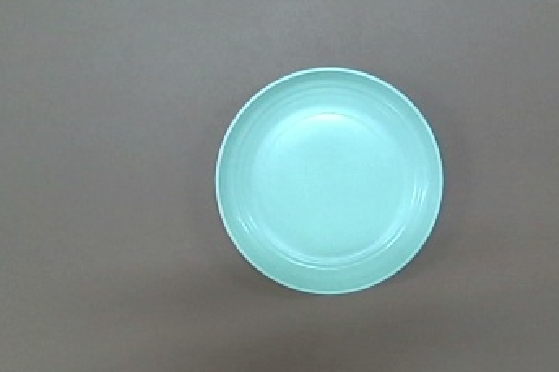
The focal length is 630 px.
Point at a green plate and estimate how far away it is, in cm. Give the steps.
Location: (329, 173)
Endpoints: (216, 181), (441, 181)
Size in pixels = 441 - 216 = 225 px
True size: about 19.5 cm
Distance from the camera = focal length * true size / size in pixels = 630 * 19.5 / 225 = 54.6 cm
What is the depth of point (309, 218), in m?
0.571
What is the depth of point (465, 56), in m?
0.555
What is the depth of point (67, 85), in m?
0.550
